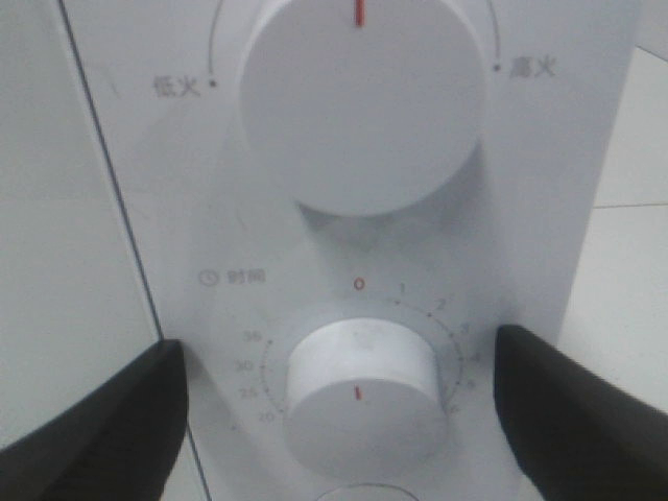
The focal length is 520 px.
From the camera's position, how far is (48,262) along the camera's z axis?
108 mm

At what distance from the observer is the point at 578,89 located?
0.092 metres

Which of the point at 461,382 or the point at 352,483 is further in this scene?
the point at 352,483

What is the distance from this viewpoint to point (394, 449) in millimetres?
118

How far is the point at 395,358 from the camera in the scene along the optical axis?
0.362 feet

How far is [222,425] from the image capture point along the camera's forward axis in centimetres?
13.6

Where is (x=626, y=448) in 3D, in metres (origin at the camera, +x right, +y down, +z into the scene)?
(0.041, 0.031, 0.074)

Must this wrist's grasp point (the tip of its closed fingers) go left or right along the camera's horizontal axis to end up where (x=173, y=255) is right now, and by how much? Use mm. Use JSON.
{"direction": "left", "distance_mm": 33}

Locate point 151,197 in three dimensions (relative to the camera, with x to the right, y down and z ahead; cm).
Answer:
(-3.5, -0.6, 10.0)

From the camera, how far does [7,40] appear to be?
84 mm

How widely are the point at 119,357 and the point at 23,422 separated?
0.037 m

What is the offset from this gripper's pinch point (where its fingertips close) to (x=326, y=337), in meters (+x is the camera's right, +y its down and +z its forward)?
(-0.002, -0.008, -0.005)

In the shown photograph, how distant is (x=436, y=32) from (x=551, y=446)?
7.7 centimetres

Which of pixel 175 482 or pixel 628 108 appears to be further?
pixel 628 108

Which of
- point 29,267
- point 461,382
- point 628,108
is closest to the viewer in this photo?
point 29,267

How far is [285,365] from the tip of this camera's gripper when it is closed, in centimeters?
1.3

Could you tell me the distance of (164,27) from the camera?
0.274ft

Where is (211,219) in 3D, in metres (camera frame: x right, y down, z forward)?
(-0.024, -0.002, 0.103)

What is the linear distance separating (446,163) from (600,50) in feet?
0.114

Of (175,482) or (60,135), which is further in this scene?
(175,482)

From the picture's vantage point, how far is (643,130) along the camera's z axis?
1.744 ft

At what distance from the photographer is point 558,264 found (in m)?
0.112

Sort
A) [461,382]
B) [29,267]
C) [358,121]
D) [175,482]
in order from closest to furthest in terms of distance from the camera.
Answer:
[358,121]
[29,267]
[461,382]
[175,482]

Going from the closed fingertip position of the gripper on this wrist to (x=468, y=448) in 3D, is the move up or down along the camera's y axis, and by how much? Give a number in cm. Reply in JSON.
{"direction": "down", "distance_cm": 2.8}

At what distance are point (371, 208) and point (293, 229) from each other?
0.024 m

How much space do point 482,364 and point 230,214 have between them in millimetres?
71
